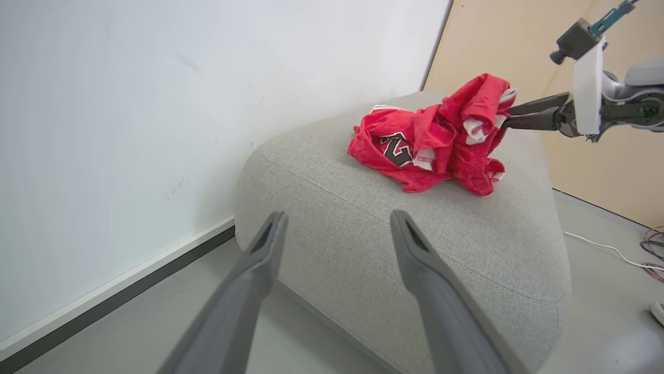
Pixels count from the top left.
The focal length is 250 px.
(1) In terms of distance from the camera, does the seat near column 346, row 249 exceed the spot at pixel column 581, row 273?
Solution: no
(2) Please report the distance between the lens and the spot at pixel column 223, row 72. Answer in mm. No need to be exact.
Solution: 468
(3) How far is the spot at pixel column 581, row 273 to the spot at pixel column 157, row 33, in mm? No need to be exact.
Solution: 1284
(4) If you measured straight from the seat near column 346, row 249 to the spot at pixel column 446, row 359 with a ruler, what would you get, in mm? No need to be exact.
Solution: 308
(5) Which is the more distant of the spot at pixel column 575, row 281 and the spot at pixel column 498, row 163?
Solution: spot at pixel column 575, row 281
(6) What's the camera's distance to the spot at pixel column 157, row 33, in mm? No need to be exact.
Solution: 354
